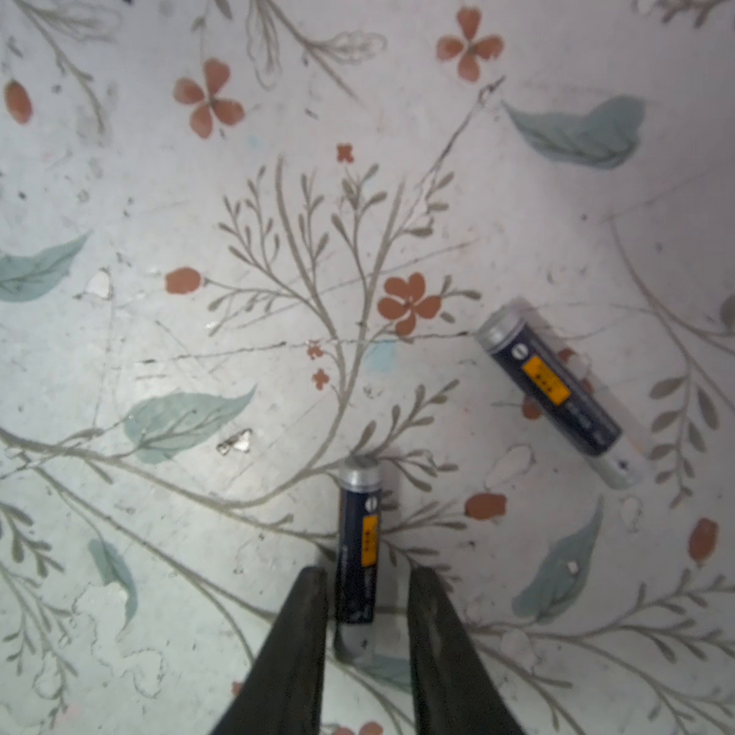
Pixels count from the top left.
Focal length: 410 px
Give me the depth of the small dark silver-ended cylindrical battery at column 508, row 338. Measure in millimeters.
81 millimeters from the camera.
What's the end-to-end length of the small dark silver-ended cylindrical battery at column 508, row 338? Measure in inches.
1.9 inches or so.
